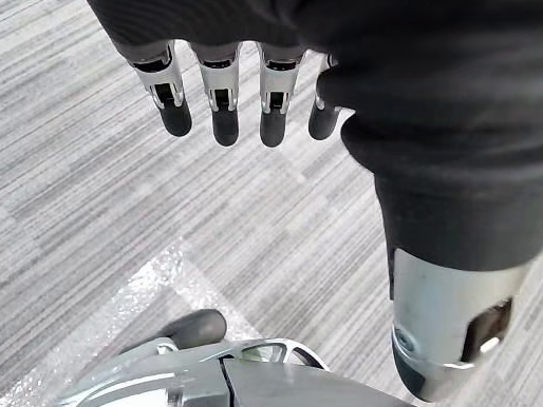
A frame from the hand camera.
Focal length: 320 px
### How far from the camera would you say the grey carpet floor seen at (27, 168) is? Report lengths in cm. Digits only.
52.8

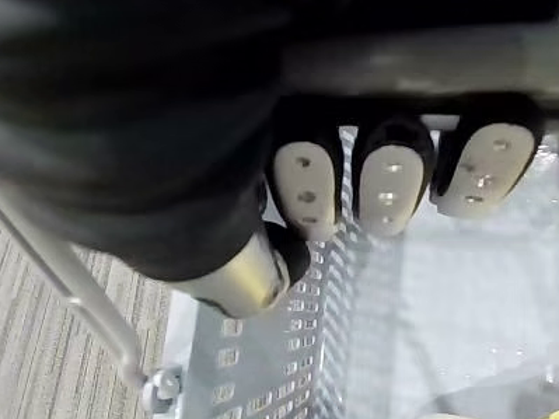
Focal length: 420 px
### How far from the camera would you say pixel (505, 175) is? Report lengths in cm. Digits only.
8.1

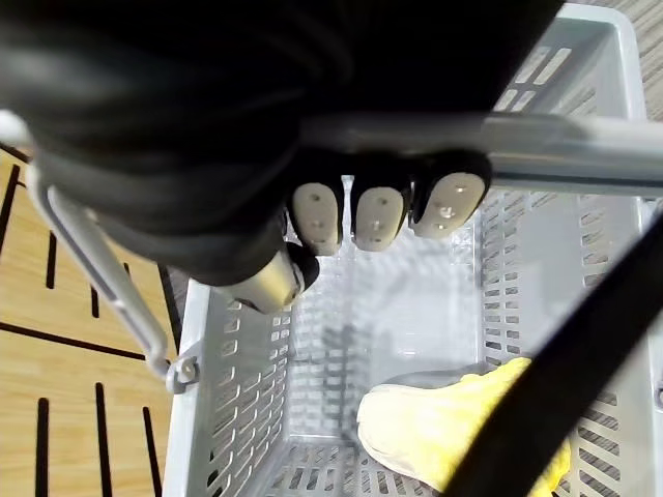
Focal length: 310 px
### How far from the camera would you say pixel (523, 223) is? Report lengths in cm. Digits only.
28.0

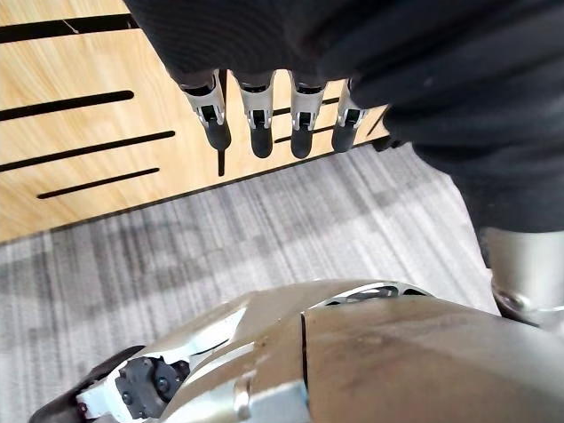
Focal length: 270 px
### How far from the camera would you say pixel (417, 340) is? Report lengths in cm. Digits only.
11.2

